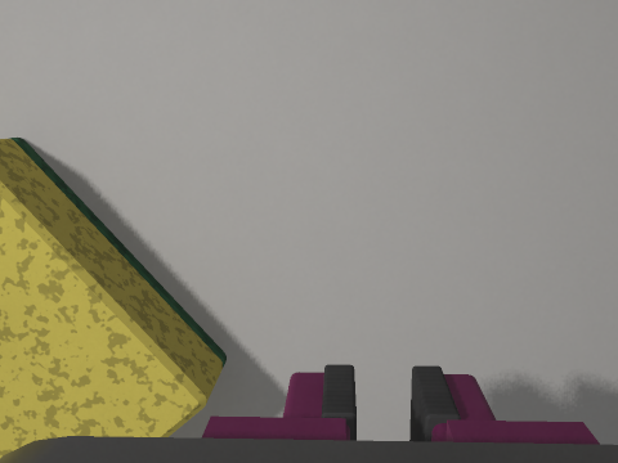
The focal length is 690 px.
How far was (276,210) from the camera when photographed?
0.227 meters

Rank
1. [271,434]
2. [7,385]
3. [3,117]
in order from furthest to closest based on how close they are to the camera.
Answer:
[3,117] > [7,385] > [271,434]

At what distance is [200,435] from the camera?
244 mm

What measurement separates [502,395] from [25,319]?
15.5 centimetres

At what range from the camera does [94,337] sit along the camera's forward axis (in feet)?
0.656

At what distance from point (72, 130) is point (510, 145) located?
0.142 m

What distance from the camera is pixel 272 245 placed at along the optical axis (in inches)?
9.03

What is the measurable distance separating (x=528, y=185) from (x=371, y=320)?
68 mm

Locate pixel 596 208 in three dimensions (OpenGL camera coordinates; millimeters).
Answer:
(94, 7, -221)

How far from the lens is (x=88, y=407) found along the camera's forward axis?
0.204 m

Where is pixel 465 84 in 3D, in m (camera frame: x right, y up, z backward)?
(0.049, 0.047, -0.216)

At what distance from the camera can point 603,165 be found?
218mm

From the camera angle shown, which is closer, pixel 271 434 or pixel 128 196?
pixel 271 434

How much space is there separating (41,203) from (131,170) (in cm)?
3.3

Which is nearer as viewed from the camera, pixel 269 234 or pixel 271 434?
pixel 271 434

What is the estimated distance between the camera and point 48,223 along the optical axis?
20.0cm

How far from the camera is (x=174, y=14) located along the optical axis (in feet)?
0.712
